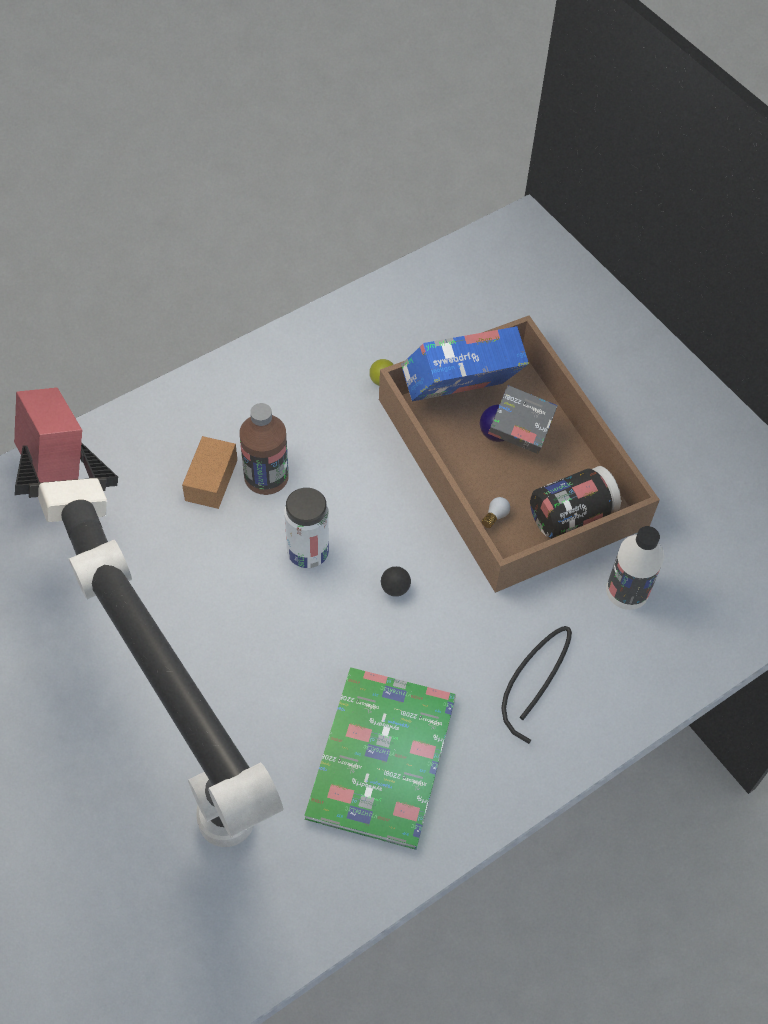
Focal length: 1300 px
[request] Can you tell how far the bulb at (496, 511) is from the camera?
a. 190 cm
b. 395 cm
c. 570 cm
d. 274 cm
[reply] a
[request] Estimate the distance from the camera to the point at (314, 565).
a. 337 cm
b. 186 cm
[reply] b
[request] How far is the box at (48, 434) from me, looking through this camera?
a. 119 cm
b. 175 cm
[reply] b
